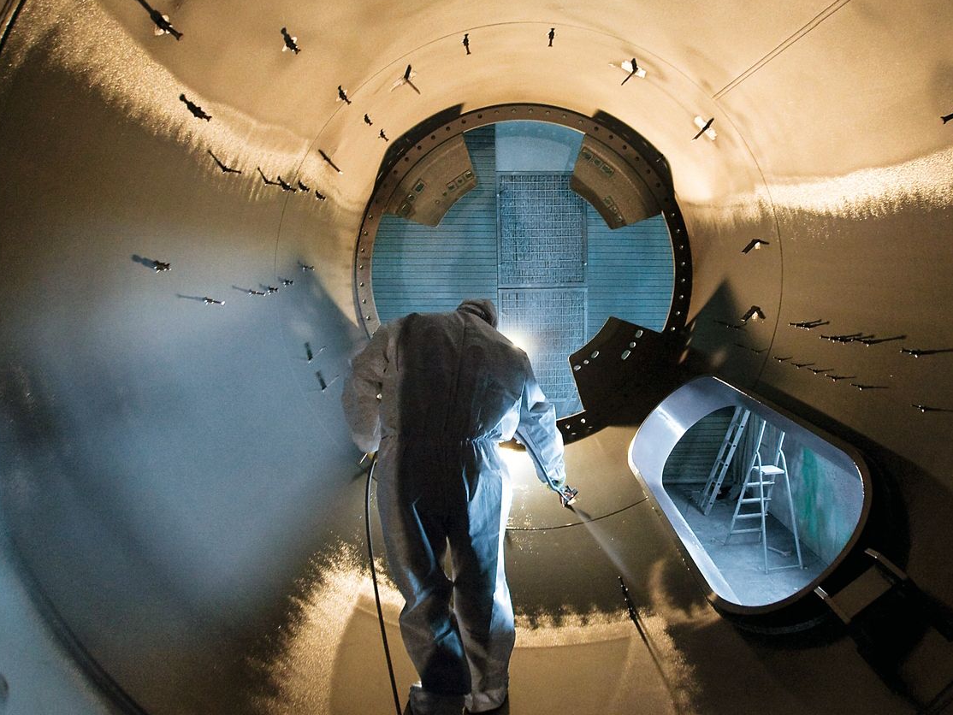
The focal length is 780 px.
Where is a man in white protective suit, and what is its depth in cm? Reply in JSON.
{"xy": [449, 491], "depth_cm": 330.1}
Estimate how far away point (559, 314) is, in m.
6.14
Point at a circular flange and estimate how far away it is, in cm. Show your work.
Position in the image: (536, 113)
Edge pixels: (375, 186), (684, 228)
Apparent span = sqrt((684 - 375)^2 + (228 - 186)^2) = 312 px
True span ≈ 190.5 cm
Distance from the camera = focal length * true span / apparent span = 780 * 190.5 / 312 = 476.2 cm
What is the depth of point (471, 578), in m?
3.22
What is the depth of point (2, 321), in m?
2.20
